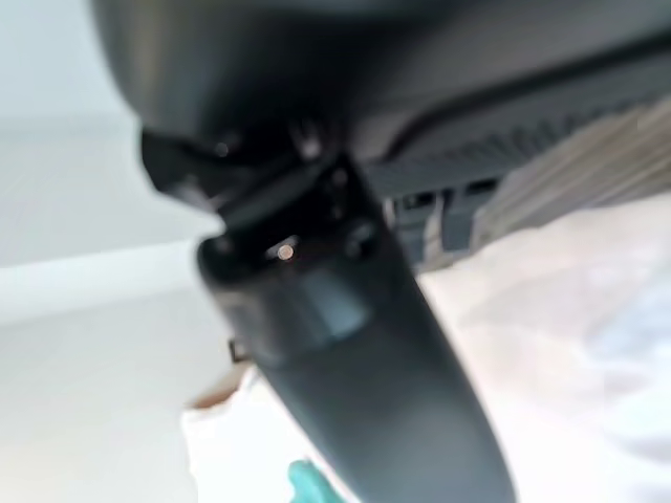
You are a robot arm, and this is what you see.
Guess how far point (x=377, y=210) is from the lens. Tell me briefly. Its depth is about 2.4in.
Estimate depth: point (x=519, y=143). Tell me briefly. It's about 2.6in away.
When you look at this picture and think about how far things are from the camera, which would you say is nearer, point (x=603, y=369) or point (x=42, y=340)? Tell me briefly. The closer one is point (x=603, y=369).
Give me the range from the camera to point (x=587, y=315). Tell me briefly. The camera is 6.7in from point (x=587, y=315).
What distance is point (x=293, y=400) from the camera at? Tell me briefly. The camera is 2.5in from point (x=293, y=400).
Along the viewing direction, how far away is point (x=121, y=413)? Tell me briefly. 55.3in.
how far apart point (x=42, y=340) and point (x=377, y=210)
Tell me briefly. My estimate is 74.6in.
